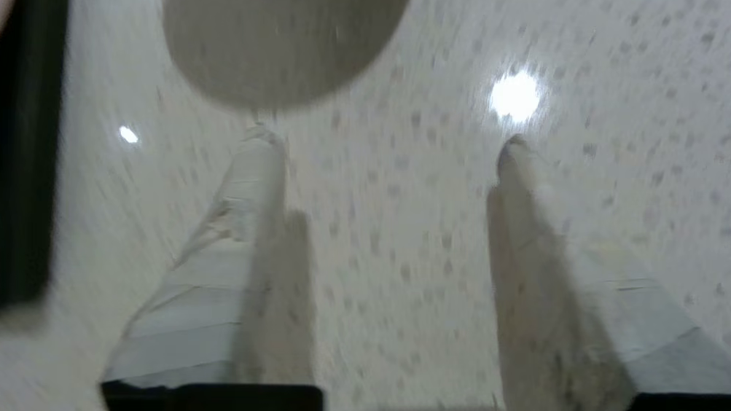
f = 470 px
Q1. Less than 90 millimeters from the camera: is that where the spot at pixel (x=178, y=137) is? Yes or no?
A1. No.

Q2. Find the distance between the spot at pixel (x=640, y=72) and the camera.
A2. Depth: 135 millimeters.

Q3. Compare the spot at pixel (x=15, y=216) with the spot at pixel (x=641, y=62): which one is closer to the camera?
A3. The spot at pixel (x=641, y=62) is nearer.

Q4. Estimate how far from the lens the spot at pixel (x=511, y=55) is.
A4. Roughly 142 millimeters from the viewpoint.

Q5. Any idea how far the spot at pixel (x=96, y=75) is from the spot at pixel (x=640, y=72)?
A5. Looks like 187 millimeters.

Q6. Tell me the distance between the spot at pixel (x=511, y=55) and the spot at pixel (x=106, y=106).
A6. It's about 147 millimeters.

